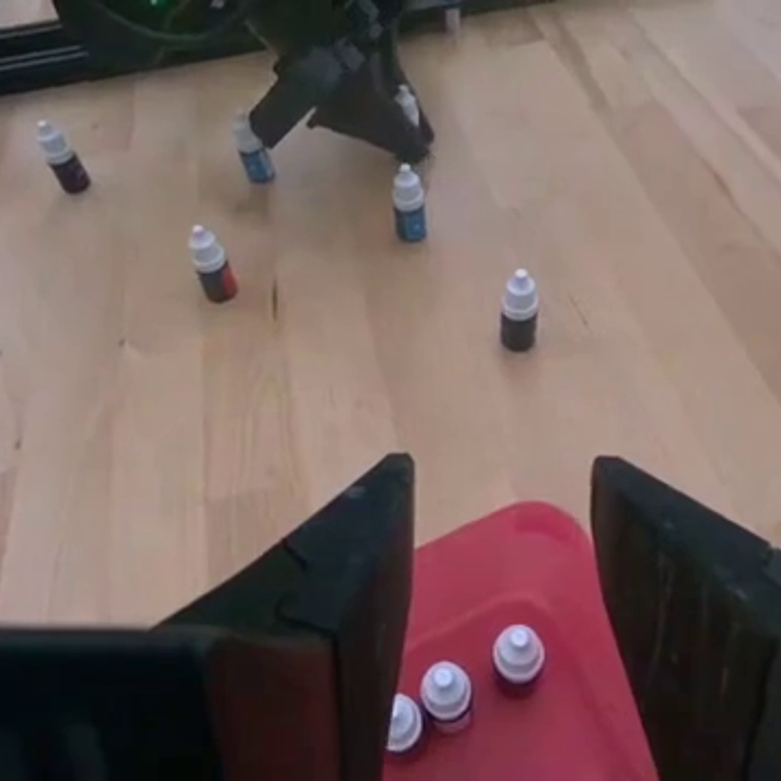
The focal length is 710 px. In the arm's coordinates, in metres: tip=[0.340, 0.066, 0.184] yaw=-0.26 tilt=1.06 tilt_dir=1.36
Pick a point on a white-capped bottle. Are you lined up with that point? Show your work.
White-capped bottle: at (447, 693)
Spot straight below the gripper: (507, 776)
Error right in the image ≈ -0.019 m
Error up in the image ≈ 0.017 m
Image right, in the arm's axes = (cos(yaw), sin(yaw)) = (cos(-0.26), sin(-0.26)) = (0.966, -0.257)
Image up, in the arm's axes = (-sin(yaw), cos(yaw)) = (0.257, 0.966)
Move = error right · image right + error up · image up = -0.019 · (0.966, -0.257) + 0.017 · (0.257, 0.966) = (-0.014, 0.021) m
Target = tip + move = (0.340, 0.066) + (-0.014, 0.021) = (0.326, 0.087) m
Distance to move = √((-0.014)² + 0.021²) = 0.025 m
Lined up (within 0.02 m)? 0.025 ≥ 0.02, so no
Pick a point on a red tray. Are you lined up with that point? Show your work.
Red tray: at (506, 573)
Spot straight below the gripper: (507, 776)
Error right in the image ≈ 0.003 m
Error up in the image ≈ 0.066 m
Image right, in the arm's axes = (cos(yaw), sin(yaw)) = (cos(-0.26), sin(-0.26)) = (0.966, -0.257)
Image up, in the arm's axes = (-sin(yaw), cos(yaw)) = (0.257, 0.966)
Move = error right · image right + error up · image up = 0.003 · (0.966, -0.257) + 0.066 · (0.257, 0.966) = (0.020, 0.063) m
Target = tip + move = (0.340, 0.066) + (0.020, 0.063) = (0.360, 0.129) m
Distance to move = √(0.020² + 0.063²) = 0.066 m
Lined up (within 0.02 m)? 0.066 ≥ 0.02, so no
